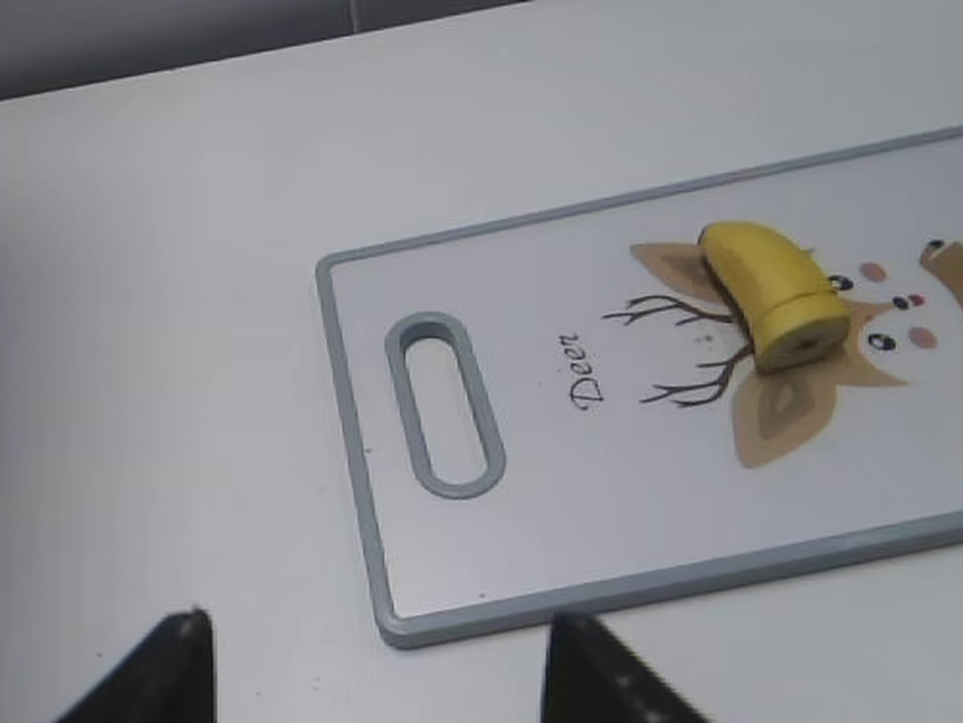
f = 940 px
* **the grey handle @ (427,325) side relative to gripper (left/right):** right
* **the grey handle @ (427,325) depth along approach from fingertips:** 336 mm
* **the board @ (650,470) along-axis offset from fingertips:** 251 mm
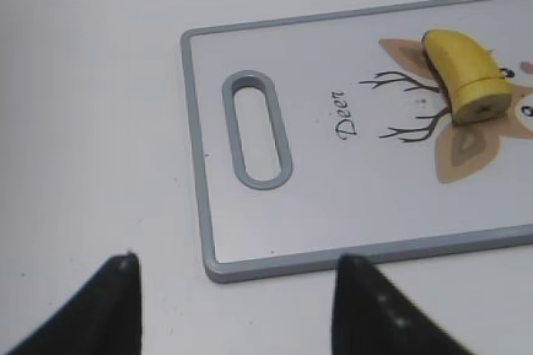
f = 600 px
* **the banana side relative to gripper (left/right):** right
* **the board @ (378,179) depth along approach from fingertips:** 252 mm
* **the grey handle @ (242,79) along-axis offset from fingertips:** 336 mm
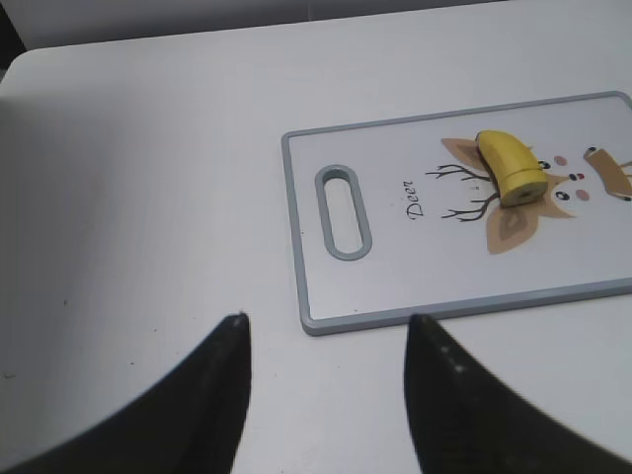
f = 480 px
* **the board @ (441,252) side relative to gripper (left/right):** right
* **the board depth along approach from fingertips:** 252 mm
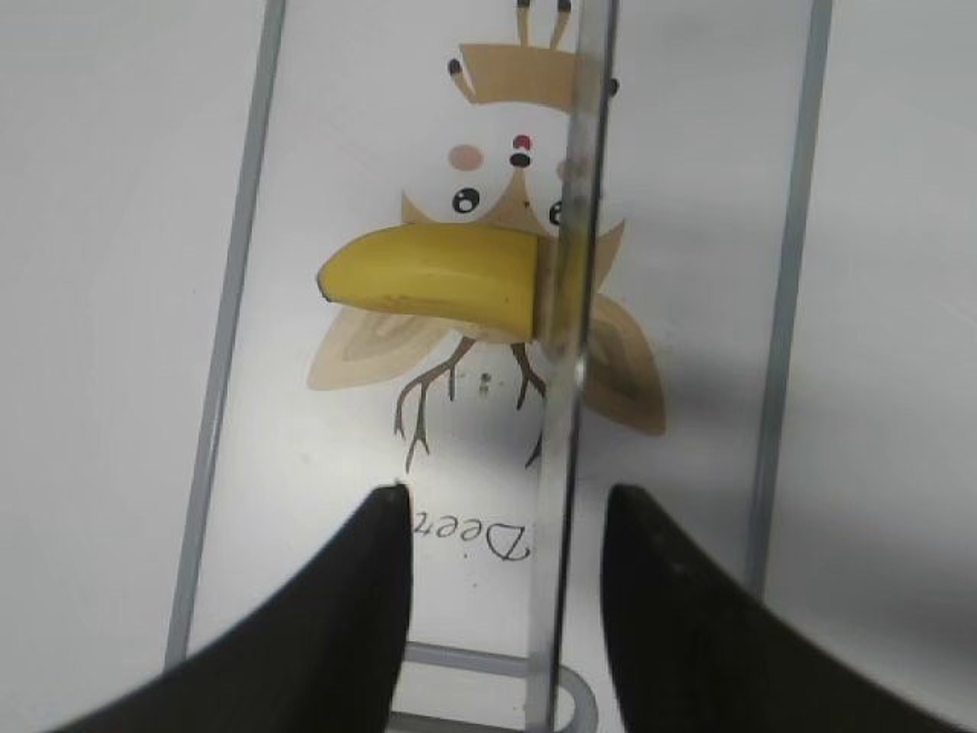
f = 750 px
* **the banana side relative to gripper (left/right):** left
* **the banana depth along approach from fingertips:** 150 mm
